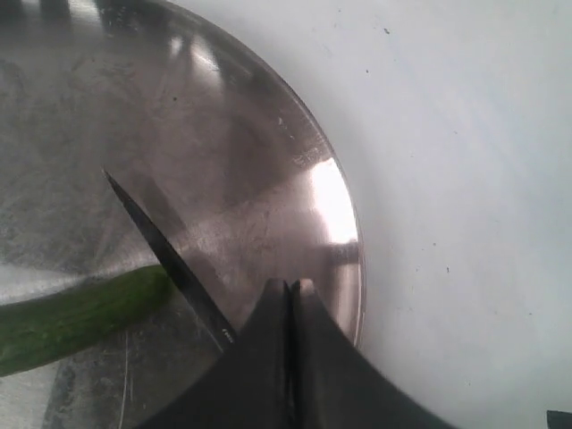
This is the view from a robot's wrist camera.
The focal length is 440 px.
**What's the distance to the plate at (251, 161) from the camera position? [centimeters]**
About 22.2cm.

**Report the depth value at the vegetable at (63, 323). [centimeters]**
About 16.6cm.

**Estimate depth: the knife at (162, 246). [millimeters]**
About 201mm.

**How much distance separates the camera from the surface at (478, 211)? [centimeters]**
About 26.8cm.

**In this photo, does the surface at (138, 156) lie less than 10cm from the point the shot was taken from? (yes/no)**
No.

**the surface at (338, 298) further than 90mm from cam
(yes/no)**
Yes.

